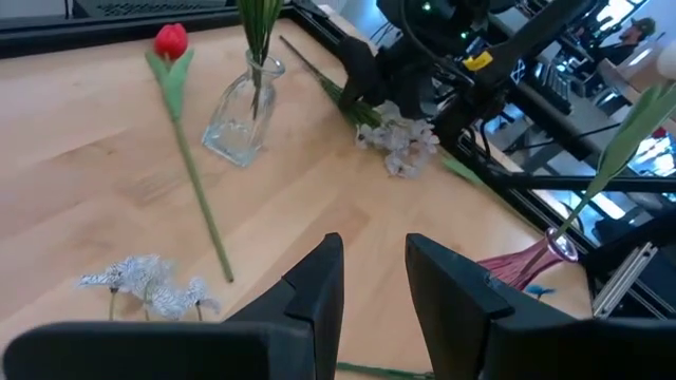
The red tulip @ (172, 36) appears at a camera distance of 40.1 cm.
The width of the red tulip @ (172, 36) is 3.6 cm.
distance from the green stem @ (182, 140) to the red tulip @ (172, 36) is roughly 14.4 cm
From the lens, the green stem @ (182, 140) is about 35.2 cm away.
